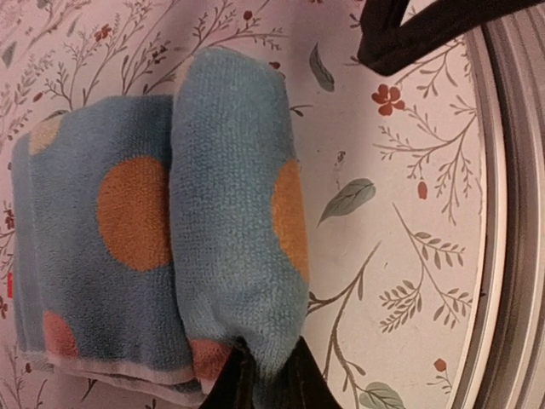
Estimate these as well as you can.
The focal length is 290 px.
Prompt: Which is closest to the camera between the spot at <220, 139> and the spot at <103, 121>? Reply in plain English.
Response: The spot at <220, 139> is closest.

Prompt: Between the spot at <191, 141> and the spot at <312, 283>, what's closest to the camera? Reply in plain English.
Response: It looks like the spot at <191, 141> is nearer.

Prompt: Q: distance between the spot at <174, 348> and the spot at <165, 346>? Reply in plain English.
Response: About 4 mm.

